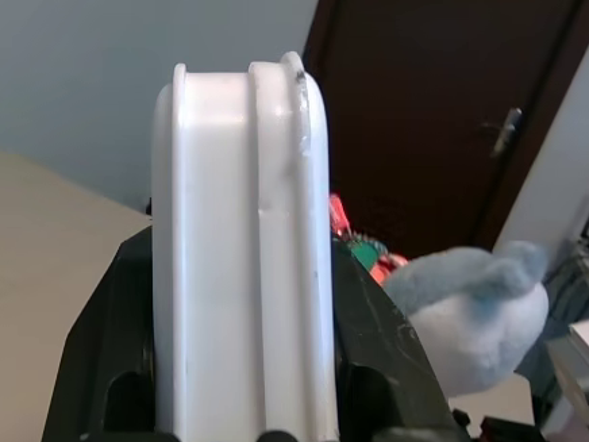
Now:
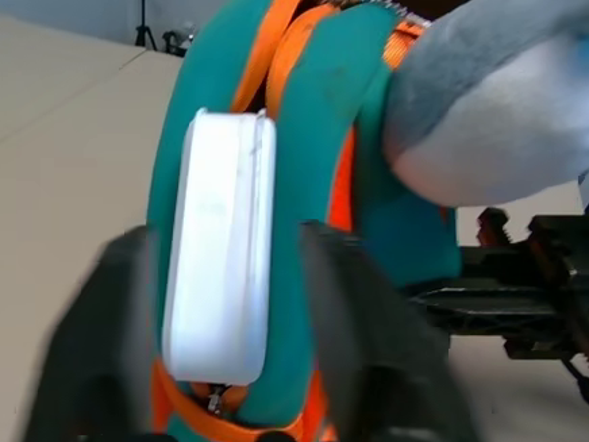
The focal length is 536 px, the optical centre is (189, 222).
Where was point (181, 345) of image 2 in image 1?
out of view
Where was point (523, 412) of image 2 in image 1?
out of view
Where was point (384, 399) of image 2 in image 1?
on the gripper
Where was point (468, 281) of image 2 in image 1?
out of view
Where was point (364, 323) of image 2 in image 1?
on the gripper
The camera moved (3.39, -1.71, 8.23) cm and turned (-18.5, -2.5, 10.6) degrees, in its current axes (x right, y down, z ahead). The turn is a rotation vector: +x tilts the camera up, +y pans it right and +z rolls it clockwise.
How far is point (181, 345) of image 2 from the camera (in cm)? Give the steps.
In image 1: out of view, so can't triangulate
Depth ≈ 15.6 cm
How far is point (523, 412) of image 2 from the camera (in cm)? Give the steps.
In image 1: out of view, so can't triangulate
Depth ≈ 35.7 cm
